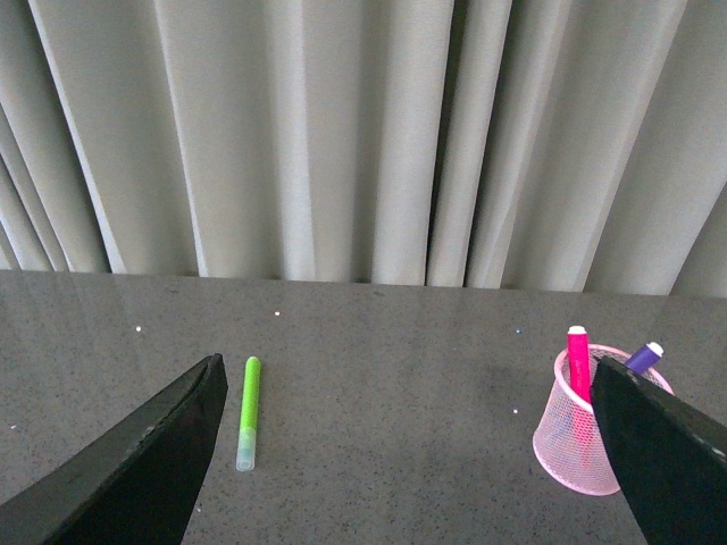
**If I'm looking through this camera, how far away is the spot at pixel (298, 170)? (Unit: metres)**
0.575

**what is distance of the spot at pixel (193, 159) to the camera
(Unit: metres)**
0.556

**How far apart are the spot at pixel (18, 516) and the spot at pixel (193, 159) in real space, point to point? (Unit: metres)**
0.554

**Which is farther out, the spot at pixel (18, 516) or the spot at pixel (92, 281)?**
spot at pixel (92, 281)

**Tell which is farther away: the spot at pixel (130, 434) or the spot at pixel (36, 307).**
spot at pixel (36, 307)

